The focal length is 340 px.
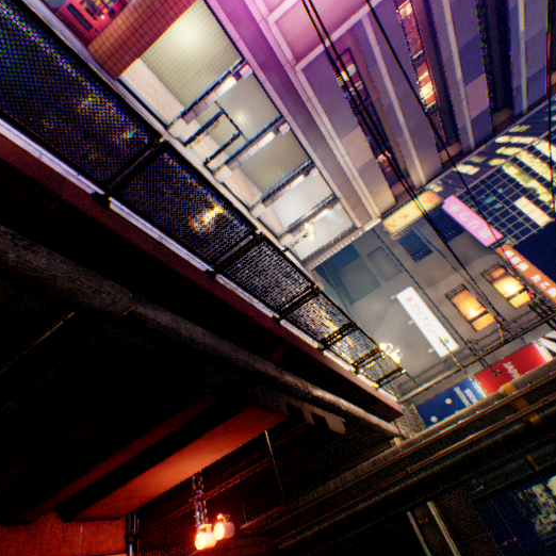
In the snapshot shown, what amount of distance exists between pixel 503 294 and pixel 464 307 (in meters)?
2.70

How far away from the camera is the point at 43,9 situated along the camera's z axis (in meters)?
10.5

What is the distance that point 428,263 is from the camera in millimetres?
28470

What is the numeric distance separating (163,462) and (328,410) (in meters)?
5.02

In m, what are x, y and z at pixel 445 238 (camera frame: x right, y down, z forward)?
(14.68, -3.51, 29.52)

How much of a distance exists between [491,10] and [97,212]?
791 inches

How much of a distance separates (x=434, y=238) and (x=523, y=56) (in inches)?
597

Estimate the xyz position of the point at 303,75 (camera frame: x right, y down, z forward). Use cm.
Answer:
(103, -832, 1371)

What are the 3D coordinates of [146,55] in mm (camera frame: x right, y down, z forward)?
(-7030, -11891, 17991)

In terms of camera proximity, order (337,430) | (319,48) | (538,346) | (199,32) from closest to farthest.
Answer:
1. (337,430)
2. (319,48)
3. (199,32)
4. (538,346)

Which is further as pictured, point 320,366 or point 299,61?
point 299,61

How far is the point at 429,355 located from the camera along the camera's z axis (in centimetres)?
2516

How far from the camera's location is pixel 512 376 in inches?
906

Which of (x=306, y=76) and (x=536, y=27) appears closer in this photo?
(x=306, y=76)

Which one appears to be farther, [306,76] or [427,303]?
[427,303]

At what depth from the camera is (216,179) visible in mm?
16036

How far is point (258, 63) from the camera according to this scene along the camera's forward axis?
1313cm

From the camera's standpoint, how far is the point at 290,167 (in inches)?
995

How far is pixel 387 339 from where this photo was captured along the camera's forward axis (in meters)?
27.5

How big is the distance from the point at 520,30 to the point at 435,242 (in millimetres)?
16385

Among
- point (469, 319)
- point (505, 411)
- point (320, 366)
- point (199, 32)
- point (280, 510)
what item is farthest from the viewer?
point (469, 319)

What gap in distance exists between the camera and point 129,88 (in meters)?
13.2

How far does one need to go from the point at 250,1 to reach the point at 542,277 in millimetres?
24457
